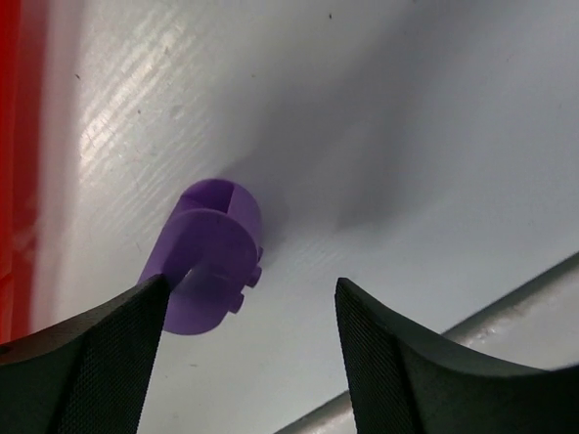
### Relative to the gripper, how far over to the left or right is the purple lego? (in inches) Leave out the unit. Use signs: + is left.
+0.6

